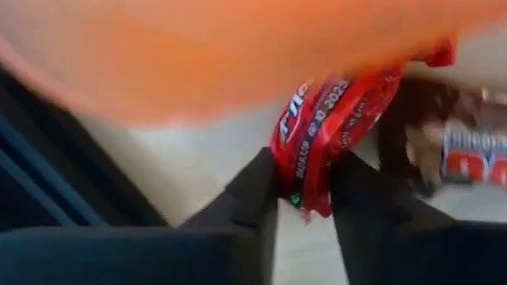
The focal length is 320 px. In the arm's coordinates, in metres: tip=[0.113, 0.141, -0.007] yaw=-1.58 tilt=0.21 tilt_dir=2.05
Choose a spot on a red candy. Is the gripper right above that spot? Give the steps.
Red candy: at (325, 129)
Going straight down, the gripper lands at: (305, 164)
Error right in the picture ≈ 0.007 m
Error up in the picture ≈ 0.025 m
Picture right, in the arm's axes = (cos(yaw), sin(yaw)) = (cos(-1.58), sin(-1.58)) = (-0.009, -1.000)
Picture up, in the arm's axes = (-sin(yaw), cos(yaw)) = (1.000, -0.009)
Move = error right · picture right + error up · picture up = 0.007 · (-0.009, -1.000) + 0.025 · (1.000, -0.009) = (0.025, -0.007) m
Target = tip + move = (0.113, 0.141) + (0.025, -0.007) = (0.138, 0.134) m
Distance to move = √(0.025² + (-0.007)²) = 0.026 m
Lined up (within 0.02 m)? 0.026 ≥ 0.02, so no
